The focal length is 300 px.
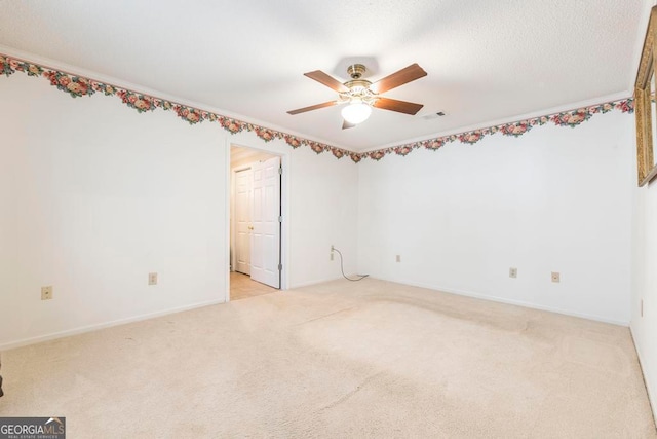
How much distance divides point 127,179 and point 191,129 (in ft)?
2.85

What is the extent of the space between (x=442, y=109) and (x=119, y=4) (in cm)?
303

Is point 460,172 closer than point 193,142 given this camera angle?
No

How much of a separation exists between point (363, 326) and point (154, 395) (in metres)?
1.74

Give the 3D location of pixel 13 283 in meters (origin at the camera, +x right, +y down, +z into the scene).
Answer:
(-2.45, 0.50, 2.30)

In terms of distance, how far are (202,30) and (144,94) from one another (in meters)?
1.35

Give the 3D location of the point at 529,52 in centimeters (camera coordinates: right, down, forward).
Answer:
(151, -125, 222)

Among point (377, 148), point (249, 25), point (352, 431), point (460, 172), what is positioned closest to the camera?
point (352, 431)

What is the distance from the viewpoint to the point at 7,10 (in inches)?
72.4

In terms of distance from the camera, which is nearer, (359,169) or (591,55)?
(591,55)

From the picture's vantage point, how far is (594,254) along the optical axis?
3082 millimetres

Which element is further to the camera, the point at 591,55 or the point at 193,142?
the point at 193,142

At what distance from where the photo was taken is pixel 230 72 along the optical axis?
2570 millimetres

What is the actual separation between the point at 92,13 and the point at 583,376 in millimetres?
3913

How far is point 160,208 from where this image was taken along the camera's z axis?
10.1 ft

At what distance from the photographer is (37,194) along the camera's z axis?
2391 millimetres

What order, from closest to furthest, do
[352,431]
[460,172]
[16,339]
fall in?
[352,431] → [16,339] → [460,172]

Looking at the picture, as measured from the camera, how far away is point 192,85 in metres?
2.85

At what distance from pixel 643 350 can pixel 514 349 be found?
774 millimetres

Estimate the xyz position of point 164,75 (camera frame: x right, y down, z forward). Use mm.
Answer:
(-1465, -1286, 2645)

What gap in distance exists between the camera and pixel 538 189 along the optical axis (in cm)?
342

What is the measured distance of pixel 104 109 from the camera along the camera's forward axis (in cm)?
271

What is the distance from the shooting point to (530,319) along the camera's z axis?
3.05 m
